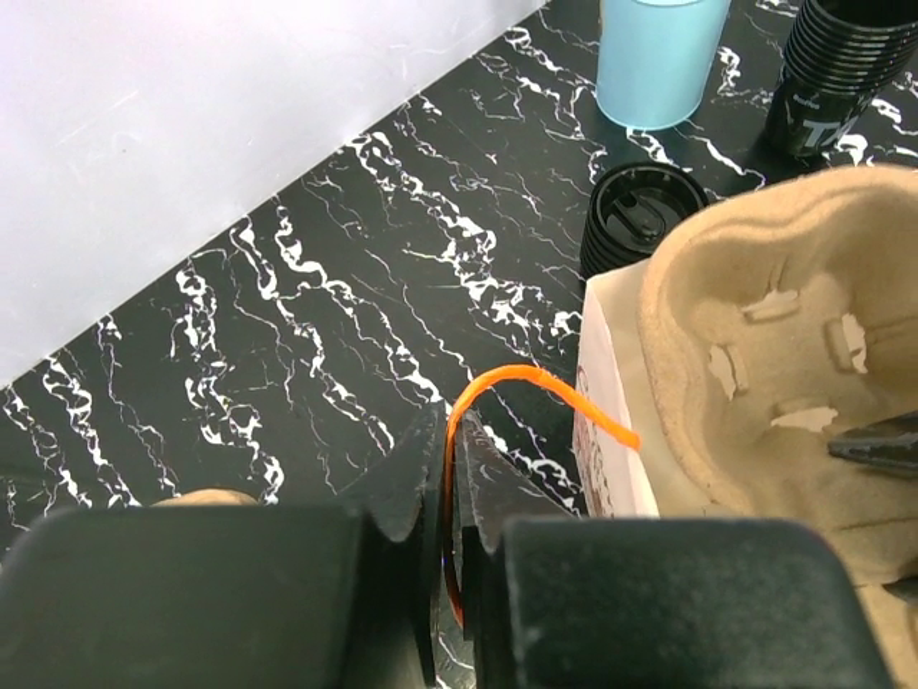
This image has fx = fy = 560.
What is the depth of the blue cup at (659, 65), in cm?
50.0
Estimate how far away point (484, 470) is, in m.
0.101
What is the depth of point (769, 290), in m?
0.206
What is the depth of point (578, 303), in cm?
49.9
